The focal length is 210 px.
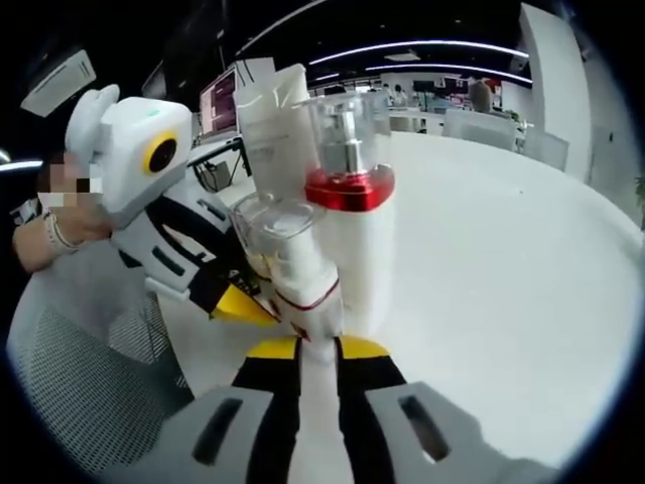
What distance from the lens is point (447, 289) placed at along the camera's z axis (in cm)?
17.6

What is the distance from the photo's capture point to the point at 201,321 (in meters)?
0.192

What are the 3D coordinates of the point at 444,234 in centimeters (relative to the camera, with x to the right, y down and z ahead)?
(16.1, -1.0, 24.3)

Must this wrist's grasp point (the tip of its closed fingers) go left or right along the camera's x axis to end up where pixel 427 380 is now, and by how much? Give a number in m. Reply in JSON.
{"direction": "right", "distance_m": 0.066}

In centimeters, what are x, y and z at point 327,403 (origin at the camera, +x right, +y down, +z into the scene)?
(0.4, 11.3, 11.7)

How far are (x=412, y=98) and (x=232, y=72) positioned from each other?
16.152 ft

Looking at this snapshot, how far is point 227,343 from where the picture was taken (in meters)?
0.168

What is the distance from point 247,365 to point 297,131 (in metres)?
0.109

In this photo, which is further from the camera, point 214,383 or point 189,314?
point 189,314

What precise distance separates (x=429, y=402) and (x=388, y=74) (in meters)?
6.005

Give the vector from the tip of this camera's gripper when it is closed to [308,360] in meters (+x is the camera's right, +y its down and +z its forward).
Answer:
(-0.021, 0.038, 0.020)

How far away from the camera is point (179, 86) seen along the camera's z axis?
537 millimetres

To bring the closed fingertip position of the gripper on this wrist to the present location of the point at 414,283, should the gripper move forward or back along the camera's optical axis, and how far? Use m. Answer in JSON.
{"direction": "forward", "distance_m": 0.064}

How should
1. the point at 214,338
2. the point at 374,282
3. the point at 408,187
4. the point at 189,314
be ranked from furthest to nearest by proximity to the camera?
the point at 408,187 > the point at 189,314 > the point at 214,338 > the point at 374,282

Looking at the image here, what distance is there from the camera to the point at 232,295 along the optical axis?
12.5 centimetres

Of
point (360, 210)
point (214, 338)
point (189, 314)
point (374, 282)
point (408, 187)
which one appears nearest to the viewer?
point (360, 210)

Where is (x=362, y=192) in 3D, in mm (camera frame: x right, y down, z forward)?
(16, -19, 80)

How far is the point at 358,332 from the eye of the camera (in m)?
0.138

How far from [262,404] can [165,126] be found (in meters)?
0.132

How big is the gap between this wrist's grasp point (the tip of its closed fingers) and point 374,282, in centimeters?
4.2

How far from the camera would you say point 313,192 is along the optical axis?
0.304 feet

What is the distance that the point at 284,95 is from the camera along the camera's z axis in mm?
87

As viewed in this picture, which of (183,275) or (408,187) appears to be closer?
(183,275)

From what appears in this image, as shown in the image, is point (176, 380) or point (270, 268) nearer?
point (270, 268)

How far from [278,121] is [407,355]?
179mm

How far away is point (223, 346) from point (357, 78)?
19.819 feet

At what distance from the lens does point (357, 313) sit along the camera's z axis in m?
0.121
